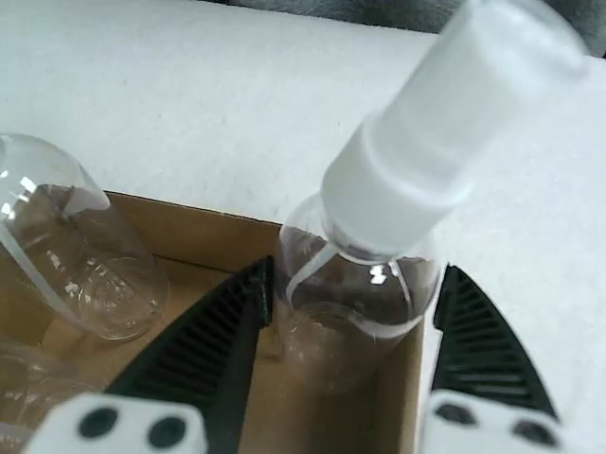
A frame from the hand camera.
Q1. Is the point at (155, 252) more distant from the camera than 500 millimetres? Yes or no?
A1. No.

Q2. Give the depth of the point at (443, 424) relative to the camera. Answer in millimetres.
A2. I'd say 73 millimetres.

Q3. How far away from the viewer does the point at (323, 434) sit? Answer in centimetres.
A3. 16.9 centimetres, roughly.

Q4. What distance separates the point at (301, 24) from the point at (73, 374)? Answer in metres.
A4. ~0.265 metres

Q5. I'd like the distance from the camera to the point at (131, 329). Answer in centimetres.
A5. Close to 18.3 centimetres.

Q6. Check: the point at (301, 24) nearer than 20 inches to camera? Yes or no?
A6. Yes.

